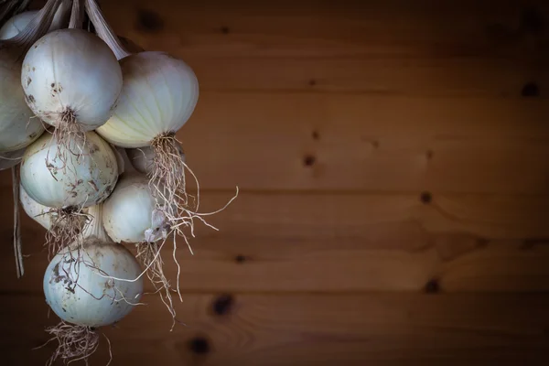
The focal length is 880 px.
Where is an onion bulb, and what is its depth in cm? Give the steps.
Pixel: (156, 119)
Opposite edges: (146, 51), (170, 220)
Apparent size = √((170 − 146)² + (220 − 51)²) = 171 px
Real size ≈ 13.6 cm
Distance = focal length × real size ÷ apparent size = 880 × 13.6 ÷ 171 = 70.0 cm
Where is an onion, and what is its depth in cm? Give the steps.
Pixel: (69, 180)
Opposite edges: (50, 251), (87, 132)
Apparent size = √((87 − 50)² + (251 − 132)²) = 125 px
Real size ≈ 9.7 cm
Distance = focal length × real size ÷ apparent size = 880 × 9.7 ÷ 125 = 68.3 cm
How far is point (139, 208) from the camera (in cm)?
72.6
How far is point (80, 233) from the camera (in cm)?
72.3
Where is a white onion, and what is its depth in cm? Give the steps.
Pixel: (93, 279)
Opposite edges: (75, 324), (100, 206)
Apparent size = √((100 − 75)² + (324 − 206)²) = 121 px
Real size ≈ 10.0 cm
Distance = focal length × real size ÷ apparent size = 880 × 10.0 ÷ 121 = 72.7 cm
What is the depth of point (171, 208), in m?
0.732
